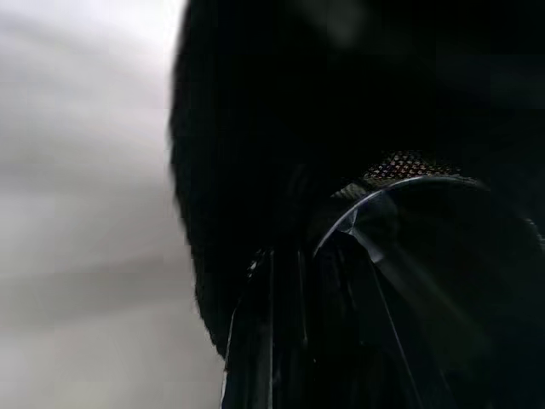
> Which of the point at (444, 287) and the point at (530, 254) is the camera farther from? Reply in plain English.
The point at (444, 287) is the farther one.
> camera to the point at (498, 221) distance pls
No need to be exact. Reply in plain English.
Roughly 89 mm.
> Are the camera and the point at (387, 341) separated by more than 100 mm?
nope
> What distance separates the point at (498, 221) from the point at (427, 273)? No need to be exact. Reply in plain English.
That's roughly 35 mm.
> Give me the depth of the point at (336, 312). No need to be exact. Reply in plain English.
It's 62 mm away.
